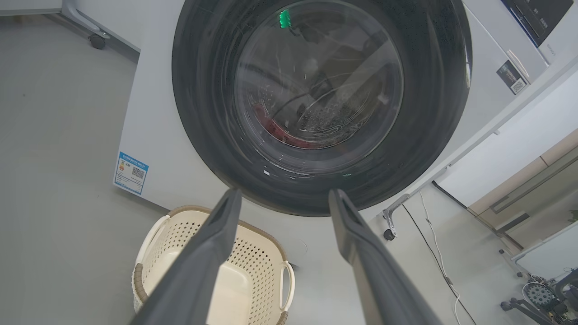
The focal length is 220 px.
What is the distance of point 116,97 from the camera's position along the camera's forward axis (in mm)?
719

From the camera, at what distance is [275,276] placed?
0.476m

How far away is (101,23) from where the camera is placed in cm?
78.3

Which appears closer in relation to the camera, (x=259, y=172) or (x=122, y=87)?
(x=259, y=172)

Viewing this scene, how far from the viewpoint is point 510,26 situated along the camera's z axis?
11.52 inches

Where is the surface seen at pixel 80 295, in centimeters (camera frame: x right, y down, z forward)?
(-35.3, 23.3, 35.2)

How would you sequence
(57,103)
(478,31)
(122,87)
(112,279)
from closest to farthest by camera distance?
(478,31) → (112,279) → (57,103) → (122,87)

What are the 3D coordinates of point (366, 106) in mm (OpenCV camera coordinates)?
(144, -96, 404)

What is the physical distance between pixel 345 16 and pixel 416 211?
5.818 ft

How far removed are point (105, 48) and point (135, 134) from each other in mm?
736

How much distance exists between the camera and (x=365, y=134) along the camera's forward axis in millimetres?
426

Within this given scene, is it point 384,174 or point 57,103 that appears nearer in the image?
point 384,174

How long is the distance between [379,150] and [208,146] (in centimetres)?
30.8

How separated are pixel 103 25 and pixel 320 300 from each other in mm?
1213

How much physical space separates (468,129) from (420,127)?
4.05 inches

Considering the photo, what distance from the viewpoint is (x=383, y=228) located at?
3.922ft

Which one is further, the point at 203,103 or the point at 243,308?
the point at 243,308

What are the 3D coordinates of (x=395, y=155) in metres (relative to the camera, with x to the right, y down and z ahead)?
(0.189, -0.004, 0.387)

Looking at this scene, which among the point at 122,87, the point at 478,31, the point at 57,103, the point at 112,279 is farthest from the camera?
the point at 122,87

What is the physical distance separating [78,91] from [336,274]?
1013mm

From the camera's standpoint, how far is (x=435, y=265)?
4.141ft

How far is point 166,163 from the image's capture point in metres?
0.452

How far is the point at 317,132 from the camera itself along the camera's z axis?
44.8 cm
